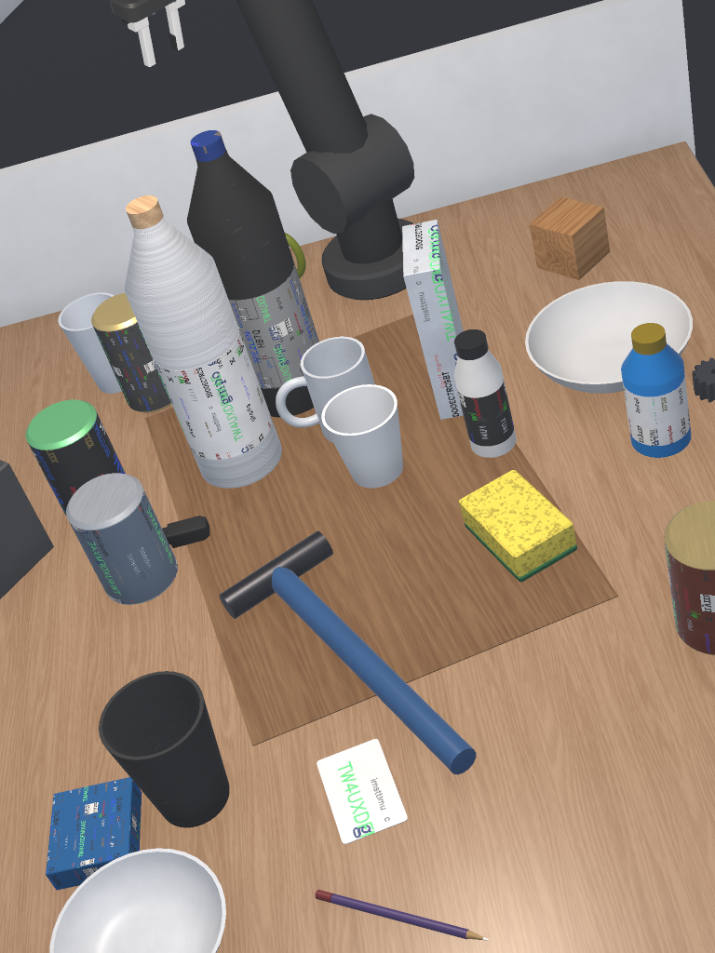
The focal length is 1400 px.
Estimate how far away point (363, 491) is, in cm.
137.5
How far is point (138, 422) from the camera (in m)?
1.547
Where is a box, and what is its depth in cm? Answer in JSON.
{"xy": [433, 310], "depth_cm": 133.6}
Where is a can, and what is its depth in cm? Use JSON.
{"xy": [71, 447], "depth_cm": 137.0}
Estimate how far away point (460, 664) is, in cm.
118.7
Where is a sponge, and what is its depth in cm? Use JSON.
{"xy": [518, 525], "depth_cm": 124.1}
